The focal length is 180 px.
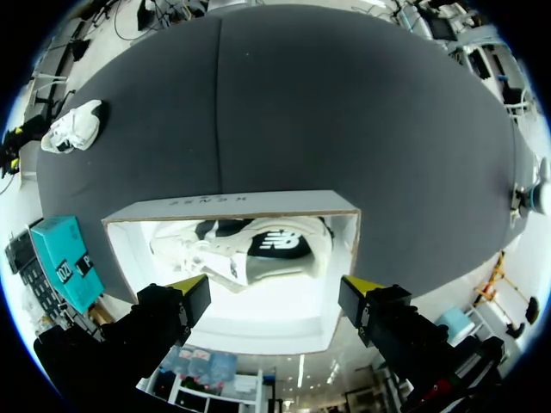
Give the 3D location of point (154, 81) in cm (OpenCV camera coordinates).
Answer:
(-22.7, -24.2, 21.5)

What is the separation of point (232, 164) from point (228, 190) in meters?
0.041

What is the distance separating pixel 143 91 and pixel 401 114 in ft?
1.572

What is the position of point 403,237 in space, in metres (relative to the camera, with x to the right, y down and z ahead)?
(0.255, 0.054, 0.299)

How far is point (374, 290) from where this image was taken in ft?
0.256

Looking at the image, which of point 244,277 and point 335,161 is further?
point 335,161

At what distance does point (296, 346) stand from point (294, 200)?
29.1cm

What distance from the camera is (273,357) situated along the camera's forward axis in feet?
5.402

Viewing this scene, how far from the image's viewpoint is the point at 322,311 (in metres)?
0.334

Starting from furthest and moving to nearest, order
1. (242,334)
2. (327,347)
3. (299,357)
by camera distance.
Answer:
(299,357), (242,334), (327,347)

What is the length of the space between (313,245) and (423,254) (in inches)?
12.97

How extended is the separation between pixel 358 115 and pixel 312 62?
4.51 inches

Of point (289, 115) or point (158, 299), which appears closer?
point (158, 299)

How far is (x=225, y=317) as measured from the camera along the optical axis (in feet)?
1.187

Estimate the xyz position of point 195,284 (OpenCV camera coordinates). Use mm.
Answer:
(-47, 42, 92)

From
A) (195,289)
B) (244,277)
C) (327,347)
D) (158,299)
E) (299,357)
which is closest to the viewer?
(158,299)

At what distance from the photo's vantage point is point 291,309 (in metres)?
0.347

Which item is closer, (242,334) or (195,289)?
(195,289)

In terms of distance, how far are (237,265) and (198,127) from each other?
0.710ft

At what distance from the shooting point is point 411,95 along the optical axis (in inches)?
8.52

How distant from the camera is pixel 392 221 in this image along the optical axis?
289 mm

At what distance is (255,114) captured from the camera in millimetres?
243

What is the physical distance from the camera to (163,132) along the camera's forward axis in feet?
0.813
